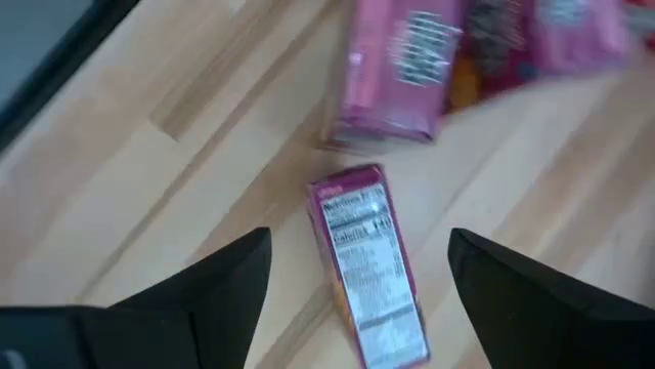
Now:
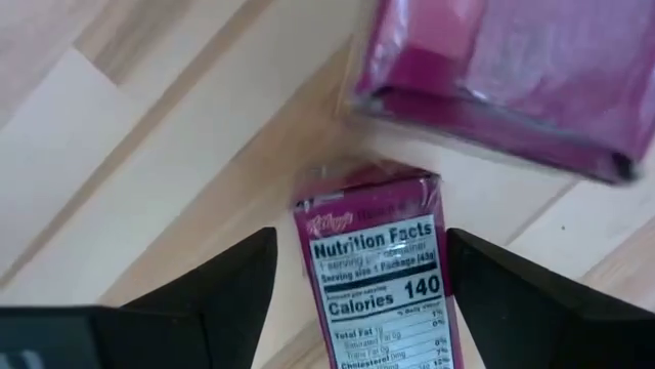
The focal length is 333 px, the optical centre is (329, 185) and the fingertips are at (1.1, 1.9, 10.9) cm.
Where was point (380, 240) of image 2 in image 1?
[357, 198]
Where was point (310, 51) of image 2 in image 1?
[300, 108]
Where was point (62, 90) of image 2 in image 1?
[140, 145]
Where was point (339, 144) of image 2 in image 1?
[321, 165]
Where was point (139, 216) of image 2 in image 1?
[192, 223]
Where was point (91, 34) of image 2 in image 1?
[160, 107]
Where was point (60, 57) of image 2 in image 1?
[140, 125]
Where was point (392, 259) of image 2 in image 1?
[364, 208]
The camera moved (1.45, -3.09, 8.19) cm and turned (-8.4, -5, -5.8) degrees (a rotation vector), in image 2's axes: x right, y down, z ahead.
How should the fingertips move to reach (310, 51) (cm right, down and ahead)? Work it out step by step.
Match in image 1: (300, 108)
Lens distortion: small
With the camera's turn undone = (300, 108) rotated by (8.4, 5, 5.8) degrees = (339, 54)
Disparity in x = 339 - 310 = 29 px
Pixels from centre = 339 - 329 = 10 px
Depth = (focal length × move right - pixels from centre × move ahead) / disparity = (333 × 1.45 - 10 × 8.19) / 29 = (482.85 - 81.9) / 29 = 400.95 / 29 = 13.8 cm
Right of the camera = (x - centre x) × depth / focal length = (310 - 329) × 13.8 / 333 = -0.8 cm
Down from the camera = (y - centre y) × depth / focal length = (51 - 185) × 13.8 / 333 = -5.6 cm
From the fingertips = (right, down, depth) - fingertips = (-0.8, -5.6, 13.8) - (1.1, 1.9, 10.9) = (-1.9, -7.5, 2.9) cm
Would closing now pinch that exact spot? no
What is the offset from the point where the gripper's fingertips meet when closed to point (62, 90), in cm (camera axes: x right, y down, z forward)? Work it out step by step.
Match in image 1: (140, 145)
Lens distortion: small
With the camera's turn undone = (140, 145) rotated by (8.4, 5, 5.8) degrees = (179, 80)
Disparity in x = 179 - 62 = 117 px
Pixels from centre = 179 - 329 = -150 px
Depth = (focal length × move right - pixels from centre × move ahead) / disparity = (333 × 1.45 - (-150) × 8.19) / 117 = (482.85 - (-1228.5)) / 117 = 1711.35 / 117 = 14.6 cm
Right of the camera ≈ -11.9 cm
Down from the camera ≈ -4.2 cm
From the fingertips = (right, down, depth) - fingertips = (-11.9, -4.2, 14.6) - (1.1, 1.9, 10.9) = (-13.0, -6.1, 3.7) cm
Would closing now pinch that exact spot? no
